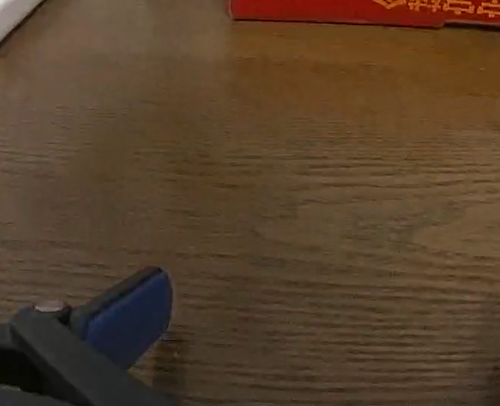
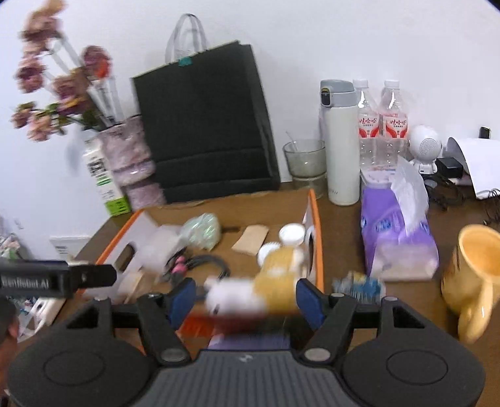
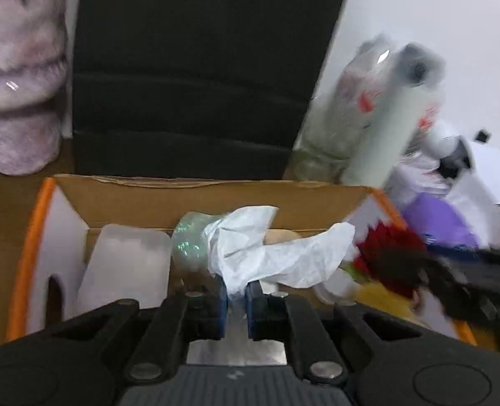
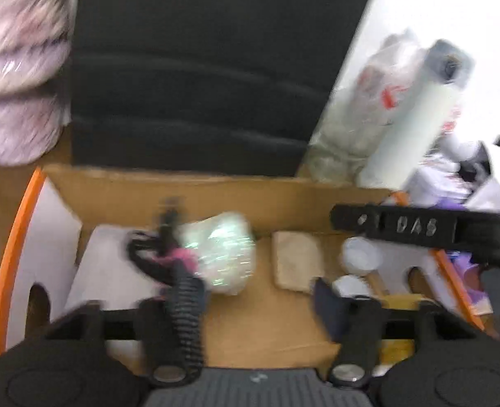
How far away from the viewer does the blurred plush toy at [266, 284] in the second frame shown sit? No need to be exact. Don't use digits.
ten inches
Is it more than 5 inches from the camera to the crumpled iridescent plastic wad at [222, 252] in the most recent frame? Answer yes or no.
yes
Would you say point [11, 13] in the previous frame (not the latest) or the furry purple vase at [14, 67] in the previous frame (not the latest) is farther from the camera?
the furry purple vase at [14, 67] in the previous frame (not the latest)
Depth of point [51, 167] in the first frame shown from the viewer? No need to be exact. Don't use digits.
nine inches
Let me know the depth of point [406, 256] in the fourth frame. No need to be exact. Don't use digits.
eleven inches
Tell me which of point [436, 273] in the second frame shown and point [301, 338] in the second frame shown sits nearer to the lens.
point [301, 338] in the second frame shown
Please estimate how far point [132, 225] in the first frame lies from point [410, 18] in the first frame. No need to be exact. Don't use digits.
nine inches
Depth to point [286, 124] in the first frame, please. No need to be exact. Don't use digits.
ten inches
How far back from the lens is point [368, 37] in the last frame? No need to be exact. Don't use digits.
fourteen inches
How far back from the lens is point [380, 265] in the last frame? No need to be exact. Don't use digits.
twelve inches
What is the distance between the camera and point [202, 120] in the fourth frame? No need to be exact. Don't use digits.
twelve inches
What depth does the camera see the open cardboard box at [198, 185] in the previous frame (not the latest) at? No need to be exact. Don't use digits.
ten inches
